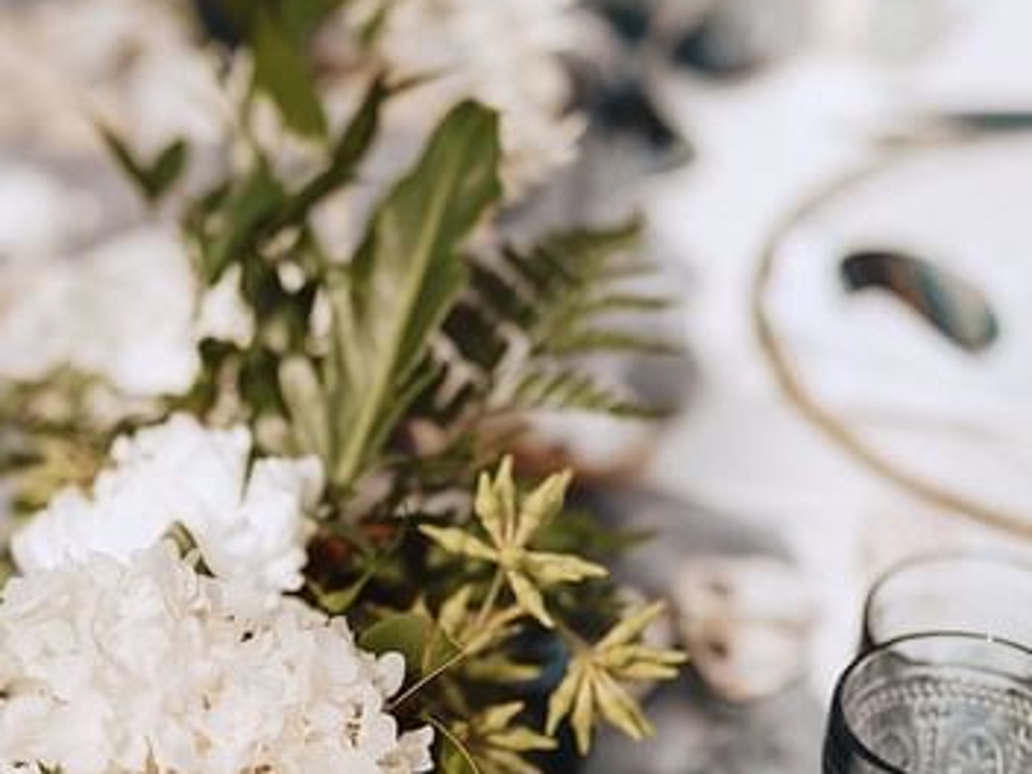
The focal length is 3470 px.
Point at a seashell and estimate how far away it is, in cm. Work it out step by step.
Pixel: (924, 294)
Edges: (845, 256), (998, 332)
Span in the image = √((998 − 845)² + (332 − 256)²) = 171 px
Physical span ≈ 7.1 cm
Distance = focal length × physical span ÷ span in the image = 3470 × 7.1 ÷ 171 = 144.1 cm
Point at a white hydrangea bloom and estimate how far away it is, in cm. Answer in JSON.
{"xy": [150, 740], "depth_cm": 101.1}
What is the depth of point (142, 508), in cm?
111.1
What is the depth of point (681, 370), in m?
1.452
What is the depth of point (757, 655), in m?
1.308
